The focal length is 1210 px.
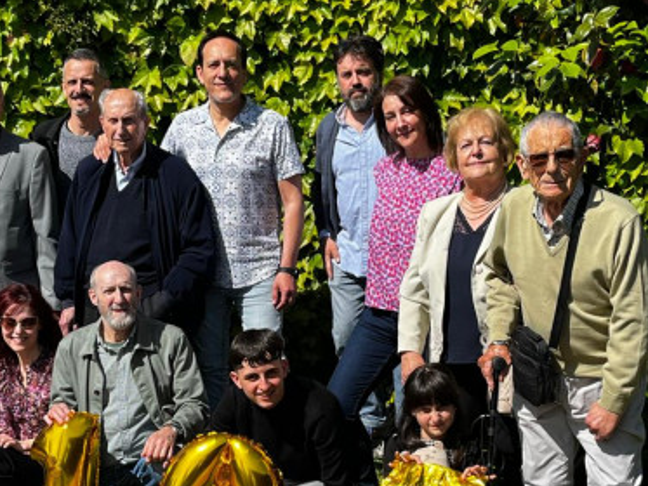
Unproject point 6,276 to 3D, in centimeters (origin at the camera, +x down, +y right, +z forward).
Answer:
(15, -139, 527)

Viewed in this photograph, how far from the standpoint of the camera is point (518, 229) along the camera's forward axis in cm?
410

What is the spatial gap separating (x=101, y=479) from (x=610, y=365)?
2.13 m

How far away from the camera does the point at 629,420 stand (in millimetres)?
3962

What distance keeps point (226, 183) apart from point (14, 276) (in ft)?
3.38

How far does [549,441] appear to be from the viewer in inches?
166

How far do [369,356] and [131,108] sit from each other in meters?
1.43

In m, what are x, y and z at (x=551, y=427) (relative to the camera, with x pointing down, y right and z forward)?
(0.65, 0.79, 4.22)

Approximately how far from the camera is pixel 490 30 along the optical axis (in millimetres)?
5807

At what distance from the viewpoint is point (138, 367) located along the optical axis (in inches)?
189

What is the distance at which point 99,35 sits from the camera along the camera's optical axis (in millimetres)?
6560

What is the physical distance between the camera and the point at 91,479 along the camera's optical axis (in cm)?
453

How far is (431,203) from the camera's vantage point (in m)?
4.65

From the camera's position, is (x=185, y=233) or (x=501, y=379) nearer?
(x=501, y=379)

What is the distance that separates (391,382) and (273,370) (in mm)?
2149

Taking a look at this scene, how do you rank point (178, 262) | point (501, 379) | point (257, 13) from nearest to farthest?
point (501, 379) < point (178, 262) < point (257, 13)

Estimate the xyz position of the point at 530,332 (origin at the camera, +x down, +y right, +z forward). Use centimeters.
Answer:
(30, 69, 404)

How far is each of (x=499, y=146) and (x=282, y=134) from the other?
1183 mm

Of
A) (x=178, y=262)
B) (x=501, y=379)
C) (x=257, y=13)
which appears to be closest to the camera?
(x=501, y=379)

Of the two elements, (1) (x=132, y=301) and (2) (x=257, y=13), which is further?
(2) (x=257, y=13)

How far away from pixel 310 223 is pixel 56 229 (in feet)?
4.77

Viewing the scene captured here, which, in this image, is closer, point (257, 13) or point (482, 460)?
point (482, 460)

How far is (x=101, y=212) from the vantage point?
5072 millimetres
